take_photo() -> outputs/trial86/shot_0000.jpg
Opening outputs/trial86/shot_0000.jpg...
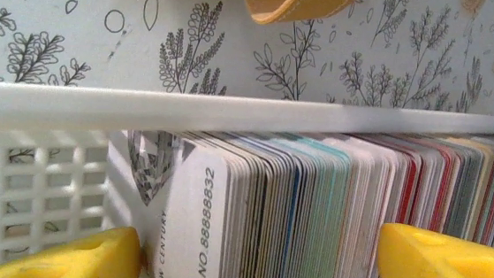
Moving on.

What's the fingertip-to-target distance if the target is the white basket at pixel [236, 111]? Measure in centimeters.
Roughly 3.8 centimetres
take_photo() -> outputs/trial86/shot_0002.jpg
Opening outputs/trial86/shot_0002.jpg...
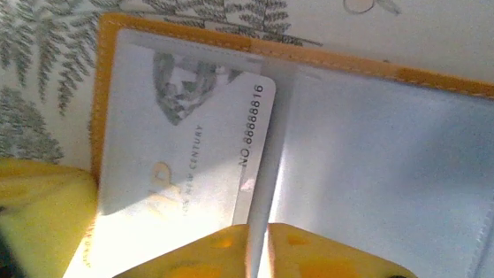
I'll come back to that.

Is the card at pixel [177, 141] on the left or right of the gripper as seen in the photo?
Left
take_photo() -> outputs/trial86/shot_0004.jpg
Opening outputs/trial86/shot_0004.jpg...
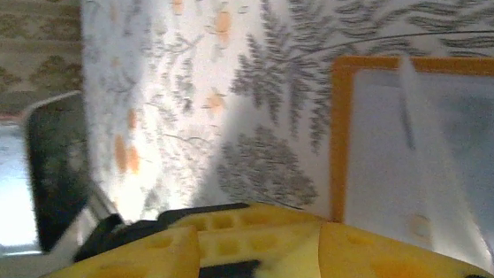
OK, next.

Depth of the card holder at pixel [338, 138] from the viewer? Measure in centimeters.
Roughly 13.2 centimetres
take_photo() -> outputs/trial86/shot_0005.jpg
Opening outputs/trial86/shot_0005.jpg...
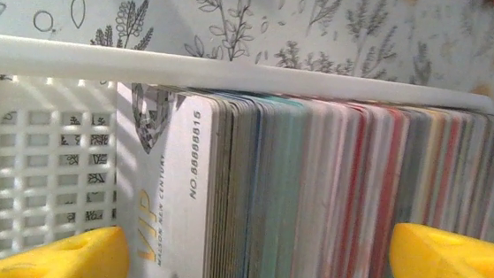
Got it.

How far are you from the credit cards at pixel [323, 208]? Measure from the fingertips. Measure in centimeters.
Roughly 3.3 centimetres
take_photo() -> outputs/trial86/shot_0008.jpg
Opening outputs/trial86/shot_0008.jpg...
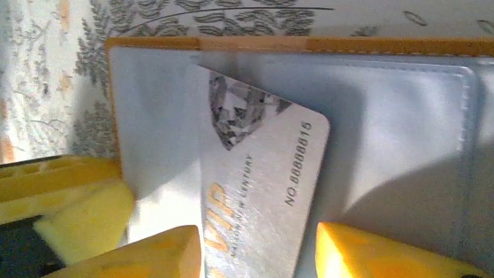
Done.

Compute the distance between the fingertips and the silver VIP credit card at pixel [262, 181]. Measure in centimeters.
Roughly 1.7 centimetres
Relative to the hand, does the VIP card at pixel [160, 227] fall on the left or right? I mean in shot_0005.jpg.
Left
